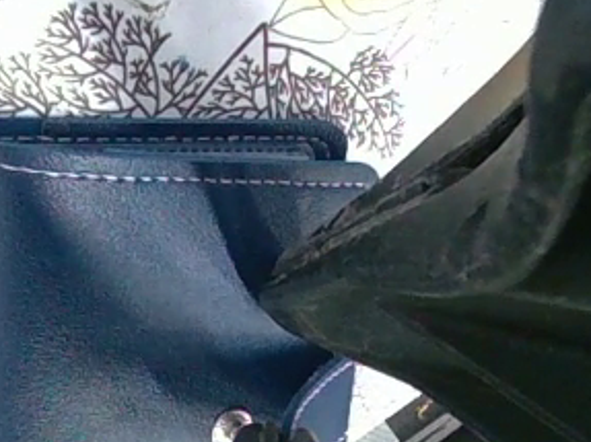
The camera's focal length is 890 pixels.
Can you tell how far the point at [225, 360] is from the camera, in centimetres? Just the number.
16
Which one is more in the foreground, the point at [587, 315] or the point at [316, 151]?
point at [587, 315]
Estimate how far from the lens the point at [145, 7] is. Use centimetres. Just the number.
15
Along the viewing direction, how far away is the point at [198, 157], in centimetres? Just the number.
15
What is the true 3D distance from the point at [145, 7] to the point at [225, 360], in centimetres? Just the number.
6
